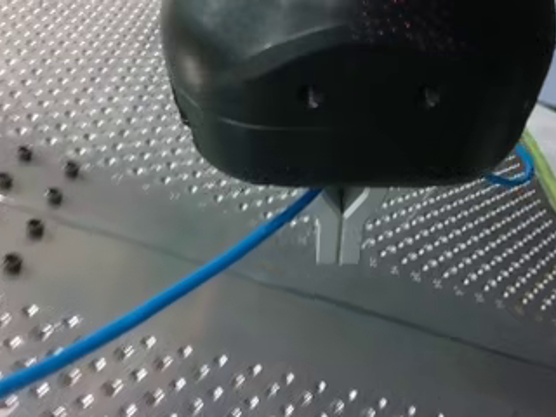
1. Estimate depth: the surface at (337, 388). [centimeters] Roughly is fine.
It's 30 centimeters away.
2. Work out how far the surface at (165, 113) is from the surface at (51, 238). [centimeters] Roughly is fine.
My estimate is 18 centimeters.
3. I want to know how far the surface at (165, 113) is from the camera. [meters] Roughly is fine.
Depth: 0.46 meters.
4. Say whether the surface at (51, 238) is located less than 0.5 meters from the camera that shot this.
yes
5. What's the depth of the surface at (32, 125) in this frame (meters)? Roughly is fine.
Looks like 0.38 meters.
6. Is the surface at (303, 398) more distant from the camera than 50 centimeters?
no
